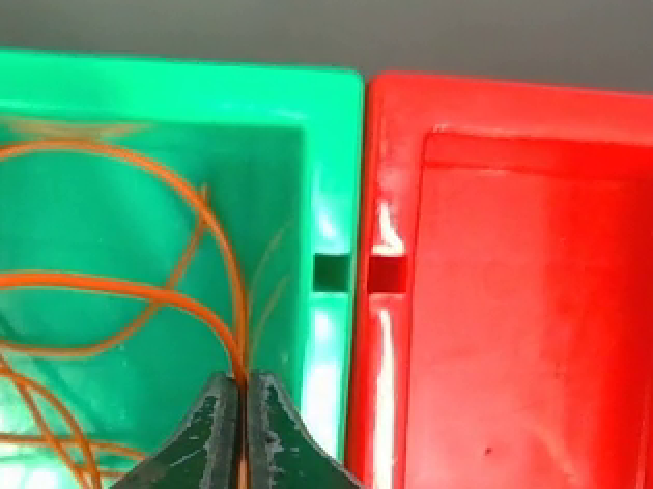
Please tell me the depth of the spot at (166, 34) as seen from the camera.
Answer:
211mm.
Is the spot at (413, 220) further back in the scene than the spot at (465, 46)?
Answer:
No.
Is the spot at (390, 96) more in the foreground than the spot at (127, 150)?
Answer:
Yes.
